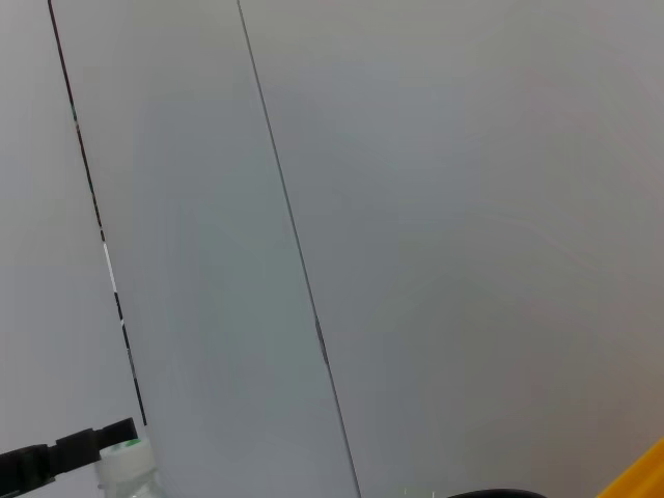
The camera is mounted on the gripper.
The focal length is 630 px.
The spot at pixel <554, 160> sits 48 cm from the camera.
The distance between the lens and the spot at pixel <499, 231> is 52 cm.
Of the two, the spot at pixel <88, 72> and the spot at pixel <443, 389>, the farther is the spot at pixel <88, 72>.
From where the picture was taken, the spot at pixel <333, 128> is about 62 cm away.
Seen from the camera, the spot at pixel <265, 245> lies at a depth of 71 cm.
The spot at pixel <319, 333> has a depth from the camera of 67 cm.
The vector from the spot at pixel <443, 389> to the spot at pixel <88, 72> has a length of 69 cm.
